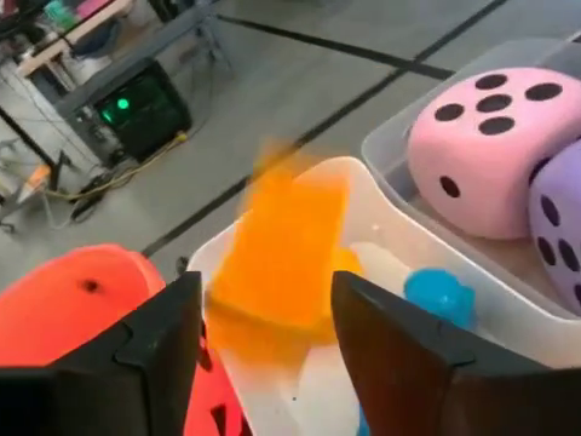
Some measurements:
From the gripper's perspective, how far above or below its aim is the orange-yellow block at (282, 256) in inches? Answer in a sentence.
Measured in the wrist cam image, the orange-yellow block at (282, 256)'s vertical distance from the end effector's aim line is 0.3 in up.
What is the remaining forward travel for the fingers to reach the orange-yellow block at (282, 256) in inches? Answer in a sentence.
The approach depth from the fingertips to the orange-yellow block at (282, 256) is about 0.3 in.
